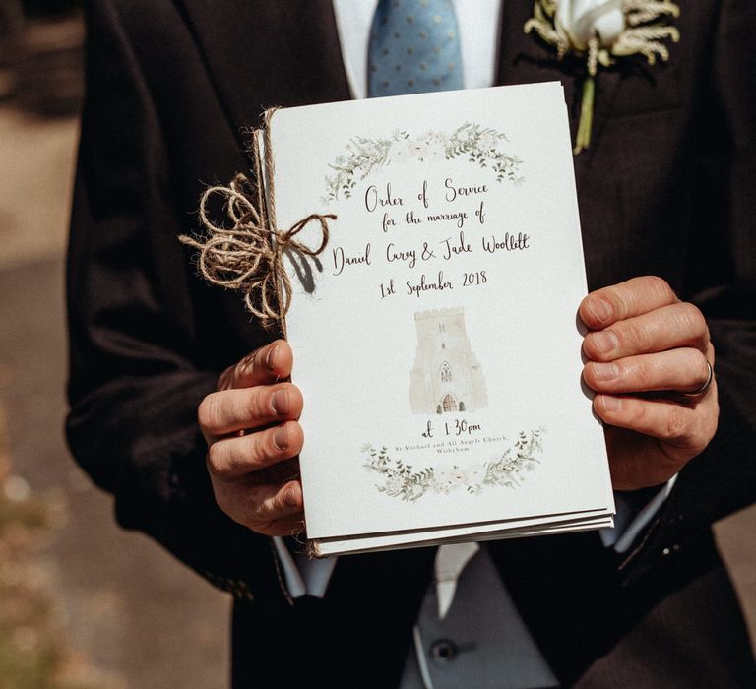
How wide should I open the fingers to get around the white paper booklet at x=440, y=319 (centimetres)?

14

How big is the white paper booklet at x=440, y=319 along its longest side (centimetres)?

21

